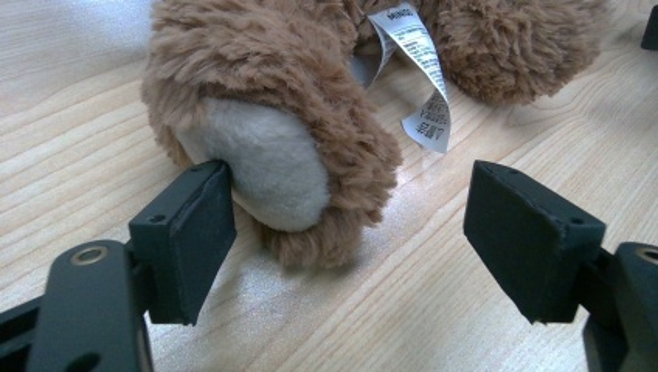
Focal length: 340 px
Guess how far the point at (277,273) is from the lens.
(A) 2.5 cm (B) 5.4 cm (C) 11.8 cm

C

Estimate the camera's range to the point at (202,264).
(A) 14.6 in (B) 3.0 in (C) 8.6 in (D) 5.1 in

B

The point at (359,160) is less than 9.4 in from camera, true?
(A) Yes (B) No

A

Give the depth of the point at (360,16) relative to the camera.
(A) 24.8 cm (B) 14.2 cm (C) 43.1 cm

B

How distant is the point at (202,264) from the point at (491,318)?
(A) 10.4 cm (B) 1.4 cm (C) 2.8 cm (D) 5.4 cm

A

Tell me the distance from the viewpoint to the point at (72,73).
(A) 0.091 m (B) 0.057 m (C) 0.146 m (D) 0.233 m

C

